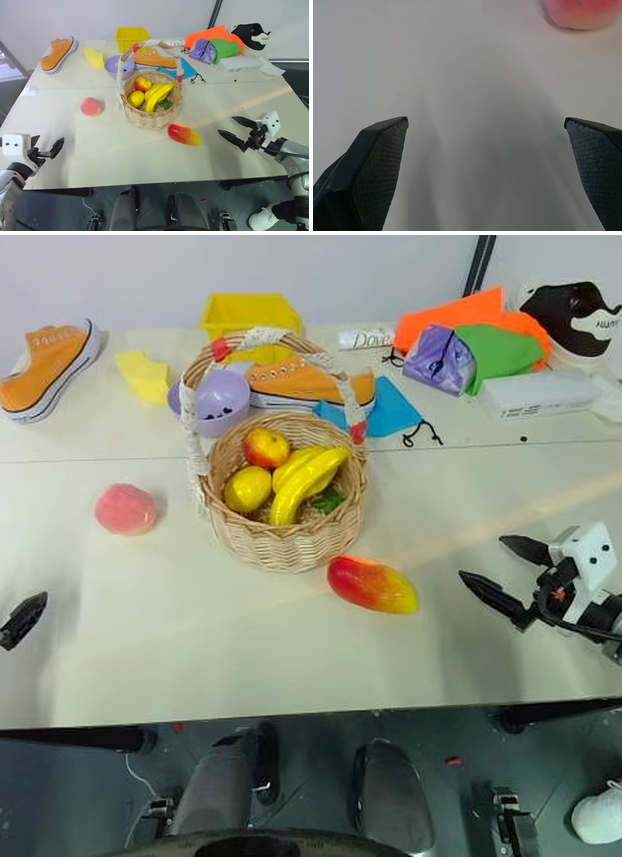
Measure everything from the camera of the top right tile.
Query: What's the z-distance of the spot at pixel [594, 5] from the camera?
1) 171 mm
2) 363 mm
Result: 1) 171 mm
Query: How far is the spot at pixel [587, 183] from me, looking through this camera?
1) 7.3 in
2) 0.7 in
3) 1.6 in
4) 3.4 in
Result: 4) 3.4 in
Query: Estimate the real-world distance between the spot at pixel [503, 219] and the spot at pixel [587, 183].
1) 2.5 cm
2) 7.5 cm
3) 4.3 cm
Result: 3) 4.3 cm
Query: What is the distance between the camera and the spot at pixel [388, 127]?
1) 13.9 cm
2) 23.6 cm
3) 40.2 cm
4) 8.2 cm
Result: 4) 8.2 cm
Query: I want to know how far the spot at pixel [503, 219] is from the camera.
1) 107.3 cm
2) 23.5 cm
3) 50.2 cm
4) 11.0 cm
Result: 4) 11.0 cm
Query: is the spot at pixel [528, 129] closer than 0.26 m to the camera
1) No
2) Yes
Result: 2) Yes
